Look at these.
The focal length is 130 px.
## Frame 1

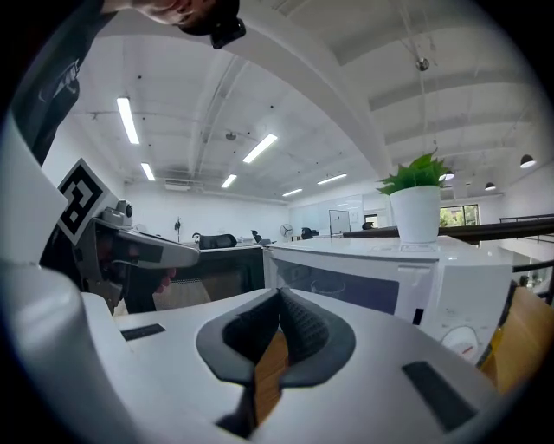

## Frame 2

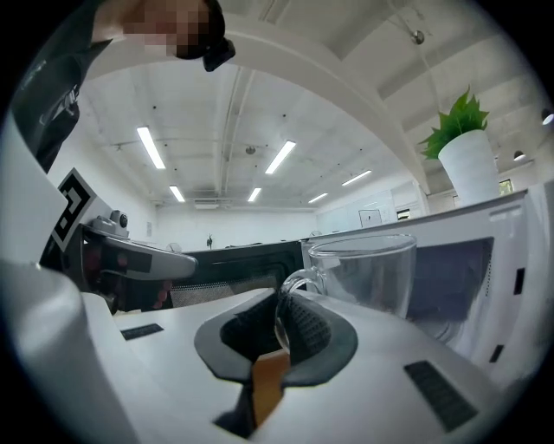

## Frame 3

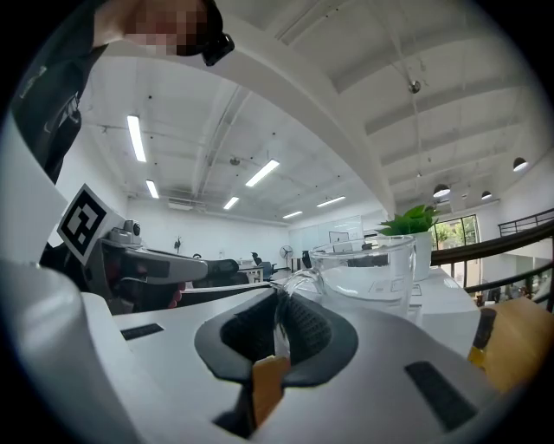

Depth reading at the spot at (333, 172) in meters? The estimated depth of the spot at (333, 172) from the camera is 4.69 metres.
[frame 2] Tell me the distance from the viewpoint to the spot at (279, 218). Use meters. From the lens, the spot at (279, 218) is about 6.86 metres away.
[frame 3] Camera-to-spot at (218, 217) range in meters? The range from the camera to the spot at (218, 217) is 6.08 metres.
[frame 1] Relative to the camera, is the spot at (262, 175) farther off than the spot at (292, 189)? no
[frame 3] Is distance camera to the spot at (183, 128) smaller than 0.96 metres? no
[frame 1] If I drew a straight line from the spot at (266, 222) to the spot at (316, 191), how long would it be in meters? The spot at (266, 222) and the spot at (316, 191) are 3.16 metres apart.
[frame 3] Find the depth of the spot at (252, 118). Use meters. The distance from the camera to the spot at (252, 118) is 2.40 metres.
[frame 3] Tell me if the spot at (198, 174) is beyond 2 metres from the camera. yes
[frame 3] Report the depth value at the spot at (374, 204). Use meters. The range from the camera to the spot at (374, 204) is 5.19 metres.
